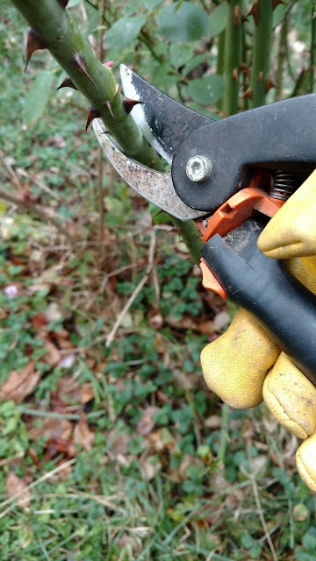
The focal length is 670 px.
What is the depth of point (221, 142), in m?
0.292
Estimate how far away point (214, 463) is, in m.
0.438
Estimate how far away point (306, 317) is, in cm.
27.8
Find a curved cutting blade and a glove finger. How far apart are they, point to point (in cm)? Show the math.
Curved cutting blade: at (146, 179), depth ≈ 30.9 cm
Glove finger: at (240, 362), depth ≈ 30.1 cm
Difference in the image plane ≈ 9.3 cm
Depth difference = 30.9 - 30.1 = 0.8 cm
Straight-line distance = √(difference in the image plane² + depth difference²) = √(9.3² + 0.8²) = 9.3 cm
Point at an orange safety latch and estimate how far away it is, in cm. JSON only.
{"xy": [232, 222], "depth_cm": 29.3}
